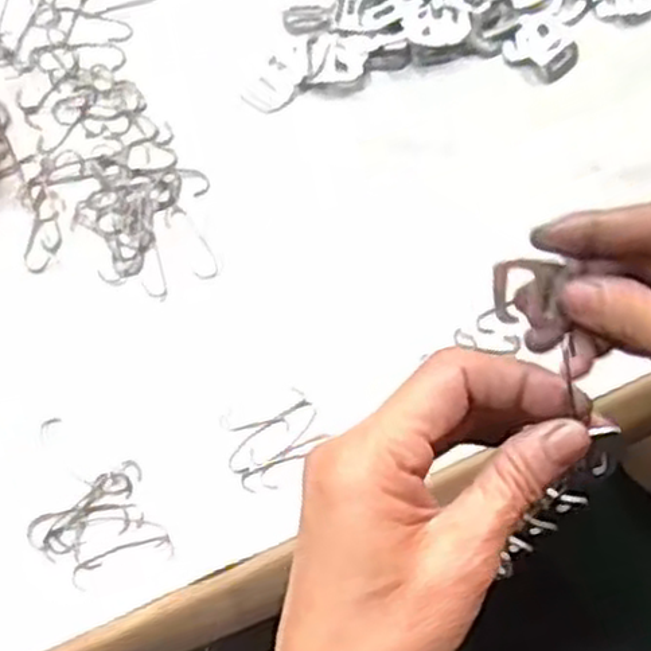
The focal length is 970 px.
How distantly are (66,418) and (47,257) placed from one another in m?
0.086

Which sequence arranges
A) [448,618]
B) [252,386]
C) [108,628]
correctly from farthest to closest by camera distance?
[252,386]
[108,628]
[448,618]

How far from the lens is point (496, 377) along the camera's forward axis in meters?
0.273

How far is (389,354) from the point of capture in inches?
19.14

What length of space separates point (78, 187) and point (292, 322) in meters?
0.130

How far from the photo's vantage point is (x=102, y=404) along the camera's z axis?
475 mm

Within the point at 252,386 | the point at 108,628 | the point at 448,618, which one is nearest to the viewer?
the point at 448,618

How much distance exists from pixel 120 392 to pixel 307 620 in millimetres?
241

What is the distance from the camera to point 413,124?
21.01 inches

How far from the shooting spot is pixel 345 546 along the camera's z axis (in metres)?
0.260

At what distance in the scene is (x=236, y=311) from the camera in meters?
0.498

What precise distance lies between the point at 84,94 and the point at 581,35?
26.7 cm

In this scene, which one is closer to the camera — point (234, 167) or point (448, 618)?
point (448, 618)

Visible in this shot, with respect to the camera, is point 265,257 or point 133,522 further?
point 265,257

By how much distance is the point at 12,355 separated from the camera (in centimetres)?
48.7

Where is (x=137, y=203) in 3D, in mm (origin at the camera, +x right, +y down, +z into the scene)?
(-95, -60, 511)

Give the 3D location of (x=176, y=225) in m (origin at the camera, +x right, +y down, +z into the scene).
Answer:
(-0.075, -0.049, 0.511)

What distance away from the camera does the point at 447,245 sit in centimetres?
50.8

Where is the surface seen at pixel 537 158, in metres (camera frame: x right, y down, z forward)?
(0.112, -0.087, 0.523)

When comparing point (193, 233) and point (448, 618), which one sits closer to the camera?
point (448, 618)

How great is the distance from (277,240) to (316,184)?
0.123 feet

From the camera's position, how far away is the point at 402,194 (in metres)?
0.522
